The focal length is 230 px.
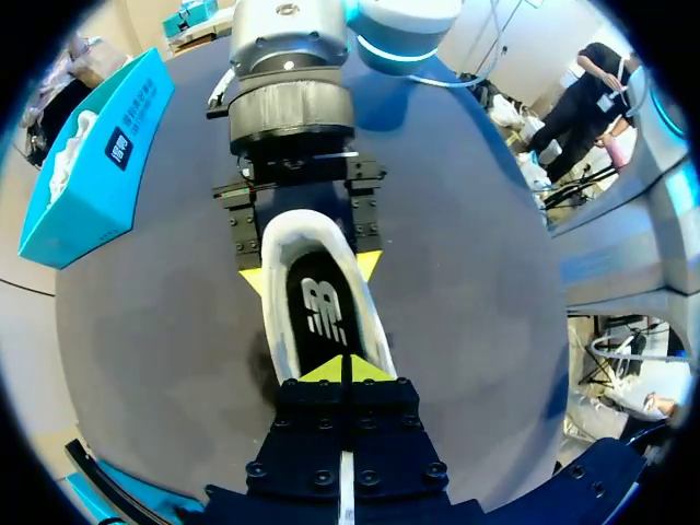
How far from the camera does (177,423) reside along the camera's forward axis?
0.572 ft

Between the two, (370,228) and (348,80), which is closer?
(370,228)

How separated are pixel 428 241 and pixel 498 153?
0.808 ft

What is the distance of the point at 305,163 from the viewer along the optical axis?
0.146m

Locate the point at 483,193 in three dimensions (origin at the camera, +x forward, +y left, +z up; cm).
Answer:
(28.1, -19.6, 10.8)

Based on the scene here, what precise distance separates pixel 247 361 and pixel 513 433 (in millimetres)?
383

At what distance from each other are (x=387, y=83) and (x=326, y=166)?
31.9 cm

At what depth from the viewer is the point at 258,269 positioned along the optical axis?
171mm

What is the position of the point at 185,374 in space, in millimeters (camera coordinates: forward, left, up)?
(192, 182, -120)

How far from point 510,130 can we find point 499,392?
231.8 centimetres

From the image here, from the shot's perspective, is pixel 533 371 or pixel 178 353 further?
pixel 533 371

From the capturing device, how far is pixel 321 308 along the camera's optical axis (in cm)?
19.0

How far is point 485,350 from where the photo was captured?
0.233 m

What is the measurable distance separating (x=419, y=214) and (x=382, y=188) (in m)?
0.054

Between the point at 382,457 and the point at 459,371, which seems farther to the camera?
the point at 459,371

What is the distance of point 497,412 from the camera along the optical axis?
0.217 metres

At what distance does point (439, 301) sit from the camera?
0.240 m

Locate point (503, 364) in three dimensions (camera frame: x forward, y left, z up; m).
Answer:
(0.232, -0.202, -0.126)

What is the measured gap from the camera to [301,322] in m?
0.189

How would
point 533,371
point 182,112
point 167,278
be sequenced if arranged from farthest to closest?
1. point 182,112
2. point 533,371
3. point 167,278

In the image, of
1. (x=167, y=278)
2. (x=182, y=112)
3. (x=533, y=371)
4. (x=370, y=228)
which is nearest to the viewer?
(x=370, y=228)

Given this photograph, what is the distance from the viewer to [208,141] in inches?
10.07

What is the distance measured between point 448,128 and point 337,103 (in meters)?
0.317
